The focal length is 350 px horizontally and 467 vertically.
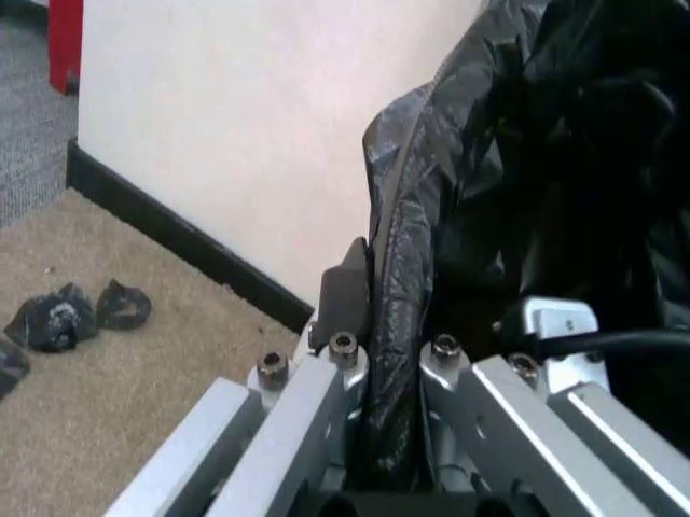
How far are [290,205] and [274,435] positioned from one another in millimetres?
451

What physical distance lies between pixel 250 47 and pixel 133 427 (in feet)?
1.186

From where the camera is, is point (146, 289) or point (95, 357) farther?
point (146, 289)

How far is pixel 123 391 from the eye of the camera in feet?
1.332

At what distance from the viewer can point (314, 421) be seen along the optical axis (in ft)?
0.226

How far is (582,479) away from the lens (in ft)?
0.186

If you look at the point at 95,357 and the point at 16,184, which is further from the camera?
the point at 16,184

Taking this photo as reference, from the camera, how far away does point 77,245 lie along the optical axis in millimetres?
486

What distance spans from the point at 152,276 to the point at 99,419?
0.585 feet

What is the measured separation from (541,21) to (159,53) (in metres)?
0.470

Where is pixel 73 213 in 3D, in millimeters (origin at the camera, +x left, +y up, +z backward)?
(401, 52, -514)

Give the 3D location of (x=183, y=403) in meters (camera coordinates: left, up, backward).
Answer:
(0.198, -0.133, -0.431)

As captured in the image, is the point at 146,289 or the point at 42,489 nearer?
the point at 42,489

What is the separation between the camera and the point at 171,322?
487mm

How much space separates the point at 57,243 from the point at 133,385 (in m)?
0.199

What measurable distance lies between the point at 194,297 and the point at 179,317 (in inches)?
1.46

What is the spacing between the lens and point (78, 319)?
16.70 inches

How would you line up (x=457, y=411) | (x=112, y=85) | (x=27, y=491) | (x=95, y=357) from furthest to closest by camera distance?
(x=112, y=85), (x=95, y=357), (x=27, y=491), (x=457, y=411)

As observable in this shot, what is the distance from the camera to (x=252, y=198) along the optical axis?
0.509 m

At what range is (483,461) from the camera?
0.078m

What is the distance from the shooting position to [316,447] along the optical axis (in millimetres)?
72

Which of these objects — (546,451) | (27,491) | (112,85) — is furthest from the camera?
(112,85)

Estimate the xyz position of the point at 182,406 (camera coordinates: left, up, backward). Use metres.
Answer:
(0.198, -0.135, -0.428)
